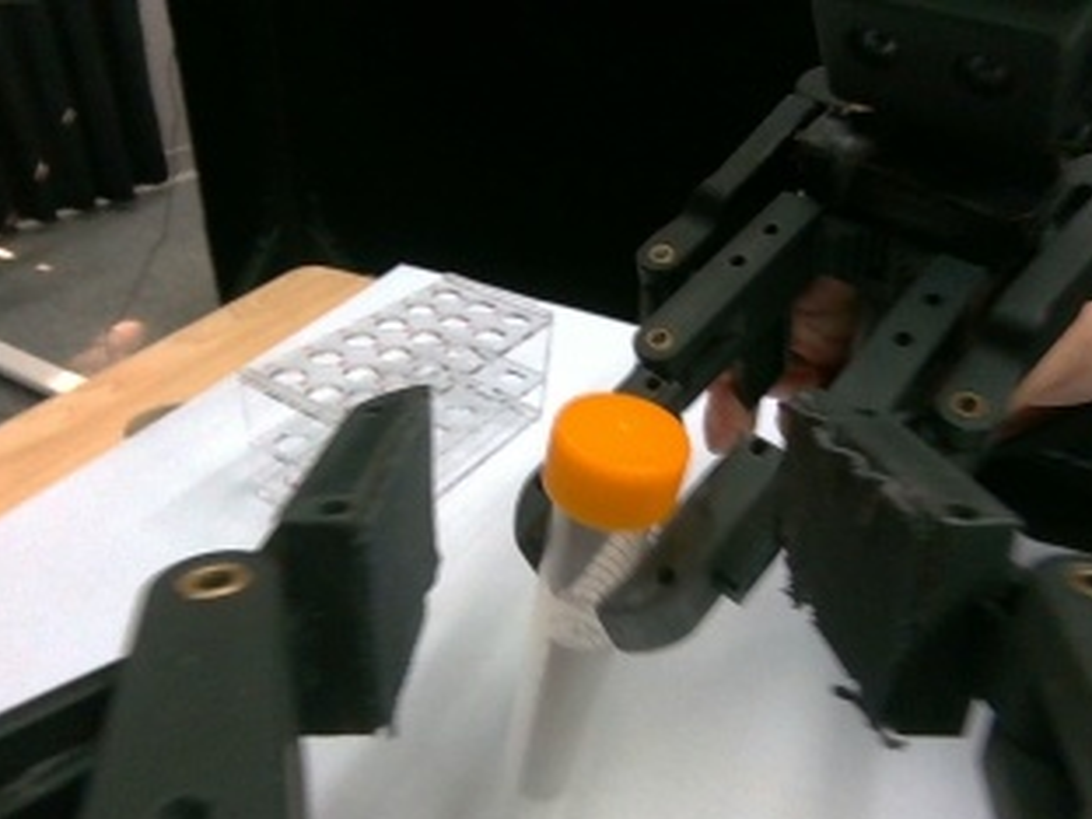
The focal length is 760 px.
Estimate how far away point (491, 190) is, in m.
1.23
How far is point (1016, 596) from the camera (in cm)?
7.2
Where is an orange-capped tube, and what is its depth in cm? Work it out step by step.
Position in the image: (617, 442)
Edge pixels: (552, 443), (679, 482)
Size in pixels = sqrt((679 - 552)^2 + (482 - 443)^2) = 133 px
Actual size ≈ 1.9 cm
Depth = focal length * actual size / size in pixels = 760 * 1.9 / 133 = 10.9 cm
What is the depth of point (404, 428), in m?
0.09
